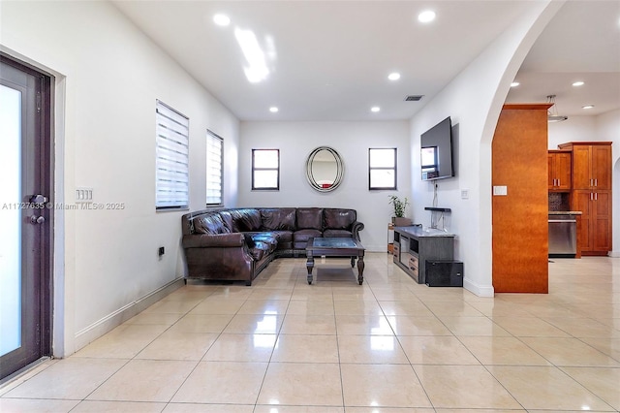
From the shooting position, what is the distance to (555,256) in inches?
255

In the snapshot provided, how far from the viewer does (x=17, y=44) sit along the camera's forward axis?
195 cm

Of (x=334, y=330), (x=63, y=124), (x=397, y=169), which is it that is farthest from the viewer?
(x=397, y=169)

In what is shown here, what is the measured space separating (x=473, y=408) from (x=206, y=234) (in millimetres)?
3464

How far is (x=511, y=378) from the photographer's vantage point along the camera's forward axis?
2.01 metres

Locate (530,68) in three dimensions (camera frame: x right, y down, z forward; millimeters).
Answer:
(2859, -1791, 4164)

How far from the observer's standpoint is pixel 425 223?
19.5 feet

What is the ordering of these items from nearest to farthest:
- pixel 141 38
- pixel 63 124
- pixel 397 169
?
pixel 63 124 < pixel 141 38 < pixel 397 169

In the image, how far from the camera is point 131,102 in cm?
313

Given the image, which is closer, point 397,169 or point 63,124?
point 63,124

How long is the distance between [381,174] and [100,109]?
5.70 m

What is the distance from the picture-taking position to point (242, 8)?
289 cm

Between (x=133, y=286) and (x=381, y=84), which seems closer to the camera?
(x=133, y=286)

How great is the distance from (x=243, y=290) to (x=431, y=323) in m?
2.25

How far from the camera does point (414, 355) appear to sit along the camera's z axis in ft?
7.61

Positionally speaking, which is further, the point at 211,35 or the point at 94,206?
the point at 211,35

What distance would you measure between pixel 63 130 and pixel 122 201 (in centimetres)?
85

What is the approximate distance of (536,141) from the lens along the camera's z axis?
12.8 ft

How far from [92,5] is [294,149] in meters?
4.91

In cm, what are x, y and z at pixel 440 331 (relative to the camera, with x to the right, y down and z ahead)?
(113, 107, 277)

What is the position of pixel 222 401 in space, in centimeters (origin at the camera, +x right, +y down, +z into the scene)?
(-49, 108, 178)

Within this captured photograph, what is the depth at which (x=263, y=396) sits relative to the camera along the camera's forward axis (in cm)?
184

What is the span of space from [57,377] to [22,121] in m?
1.67
